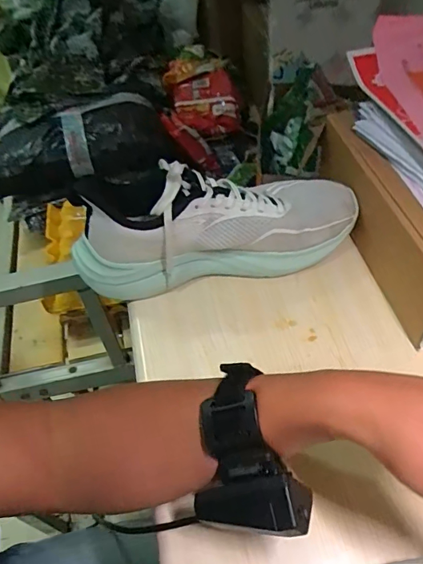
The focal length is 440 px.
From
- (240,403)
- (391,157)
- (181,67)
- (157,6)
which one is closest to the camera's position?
(240,403)

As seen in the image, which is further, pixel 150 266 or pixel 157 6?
pixel 157 6

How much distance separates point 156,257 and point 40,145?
2.166 ft

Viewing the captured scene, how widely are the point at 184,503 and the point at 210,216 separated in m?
0.240

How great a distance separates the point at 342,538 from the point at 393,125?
0.369 metres

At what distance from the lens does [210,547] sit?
289mm

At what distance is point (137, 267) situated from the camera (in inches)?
16.62

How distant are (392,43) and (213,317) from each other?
0.346 m

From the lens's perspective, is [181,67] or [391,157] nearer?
[391,157]

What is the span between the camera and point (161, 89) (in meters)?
1.152

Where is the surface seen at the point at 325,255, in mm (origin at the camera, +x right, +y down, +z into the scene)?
(116, -26, 449)

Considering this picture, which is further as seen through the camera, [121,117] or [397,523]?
[121,117]

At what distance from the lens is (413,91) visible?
1.474ft

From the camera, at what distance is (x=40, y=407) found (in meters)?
0.310

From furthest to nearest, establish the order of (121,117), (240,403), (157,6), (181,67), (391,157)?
(157,6), (181,67), (121,117), (391,157), (240,403)

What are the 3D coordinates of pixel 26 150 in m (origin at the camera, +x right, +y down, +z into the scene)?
(-0.379, -0.266, 0.957)

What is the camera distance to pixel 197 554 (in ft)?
0.944

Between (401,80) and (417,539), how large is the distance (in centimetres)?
42.6

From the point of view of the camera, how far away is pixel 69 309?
783 millimetres

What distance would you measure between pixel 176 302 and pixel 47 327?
48.1 centimetres

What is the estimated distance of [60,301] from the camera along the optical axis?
0.756m

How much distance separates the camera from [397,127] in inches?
17.00

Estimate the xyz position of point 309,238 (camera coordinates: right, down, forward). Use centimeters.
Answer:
(9.5, -4.1, 43.1)
